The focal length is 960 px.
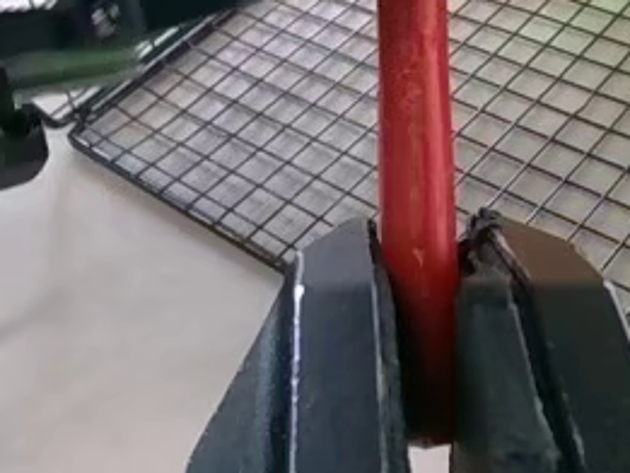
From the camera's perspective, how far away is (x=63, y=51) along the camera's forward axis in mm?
127

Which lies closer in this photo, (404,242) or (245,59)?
(404,242)

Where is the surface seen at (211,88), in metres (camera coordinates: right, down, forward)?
(-0.036, -0.052, 0.331)

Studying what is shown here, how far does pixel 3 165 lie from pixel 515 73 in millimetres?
213

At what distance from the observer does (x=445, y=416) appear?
0.083 meters

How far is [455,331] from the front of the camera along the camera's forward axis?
0.265ft

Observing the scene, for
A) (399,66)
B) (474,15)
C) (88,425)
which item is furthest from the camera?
(474,15)

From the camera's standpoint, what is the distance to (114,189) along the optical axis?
0.311 metres

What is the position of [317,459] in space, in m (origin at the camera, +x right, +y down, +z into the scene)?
(0.000, 0.014, 0.063)

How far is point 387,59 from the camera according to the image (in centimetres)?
8.0

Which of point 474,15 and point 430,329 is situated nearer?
point 430,329

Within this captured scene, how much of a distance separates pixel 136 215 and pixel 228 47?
80mm

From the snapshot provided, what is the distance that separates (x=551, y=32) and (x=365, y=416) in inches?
10.72

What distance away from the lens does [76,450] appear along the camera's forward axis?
0.826 ft

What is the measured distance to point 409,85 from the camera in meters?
0.079

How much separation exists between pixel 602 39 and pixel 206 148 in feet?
0.442

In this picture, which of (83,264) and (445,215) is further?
(83,264)

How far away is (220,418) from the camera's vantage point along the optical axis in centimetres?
7.2

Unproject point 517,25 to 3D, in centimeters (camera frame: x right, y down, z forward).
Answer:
(6.9, -7.3, 32.1)

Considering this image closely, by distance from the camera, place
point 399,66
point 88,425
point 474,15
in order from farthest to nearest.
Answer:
1. point 474,15
2. point 88,425
3. point 399,66

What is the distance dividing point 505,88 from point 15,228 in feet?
0.539

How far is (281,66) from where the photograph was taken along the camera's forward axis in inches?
13.02
